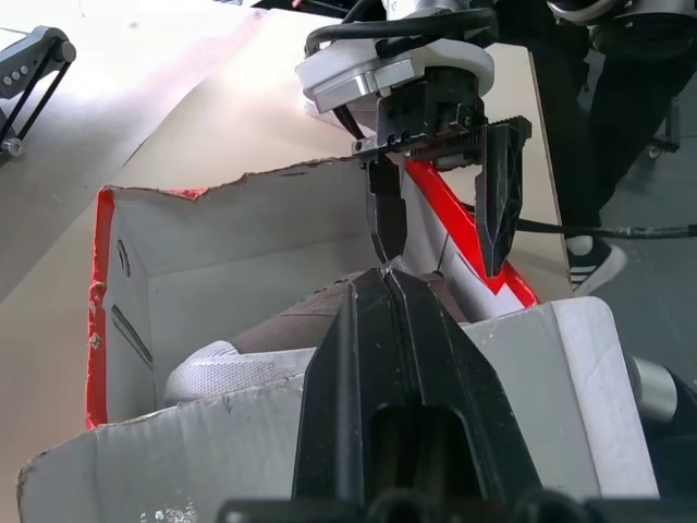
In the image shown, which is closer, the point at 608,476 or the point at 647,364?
the point at 608,476

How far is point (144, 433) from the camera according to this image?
109mm

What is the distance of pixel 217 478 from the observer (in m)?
0.112

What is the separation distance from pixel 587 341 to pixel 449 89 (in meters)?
0.132

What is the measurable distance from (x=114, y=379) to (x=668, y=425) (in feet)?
1.484

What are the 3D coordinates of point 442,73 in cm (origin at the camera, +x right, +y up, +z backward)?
(4.6, 9.2, -20.8)

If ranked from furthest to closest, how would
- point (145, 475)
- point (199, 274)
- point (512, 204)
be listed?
point (199, 274) → point (512, 204) → point (145, 475)

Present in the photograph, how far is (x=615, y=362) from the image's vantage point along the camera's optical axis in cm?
15.1

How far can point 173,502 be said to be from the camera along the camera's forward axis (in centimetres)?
11.1

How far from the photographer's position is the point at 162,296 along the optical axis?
10.63 inches

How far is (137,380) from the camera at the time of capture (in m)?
0.215

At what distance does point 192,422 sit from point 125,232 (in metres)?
0.169

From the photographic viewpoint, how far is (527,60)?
1.830ft

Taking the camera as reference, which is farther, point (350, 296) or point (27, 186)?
point (27, 186)

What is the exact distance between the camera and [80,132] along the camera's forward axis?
0.383m

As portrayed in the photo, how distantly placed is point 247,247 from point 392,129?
12.5cm

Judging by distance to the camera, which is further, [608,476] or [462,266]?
[462,266]

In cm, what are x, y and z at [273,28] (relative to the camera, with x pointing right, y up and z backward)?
(-9.5, 30.3, -55.0)

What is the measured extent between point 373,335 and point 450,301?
0.190 m

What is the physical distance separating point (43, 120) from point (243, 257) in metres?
0.262

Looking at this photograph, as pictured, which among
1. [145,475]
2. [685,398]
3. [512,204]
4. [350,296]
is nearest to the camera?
[350,296]

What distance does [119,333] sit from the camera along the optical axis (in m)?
0.204

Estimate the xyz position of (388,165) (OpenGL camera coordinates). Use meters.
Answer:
(0.024, 0.059, -0.258)
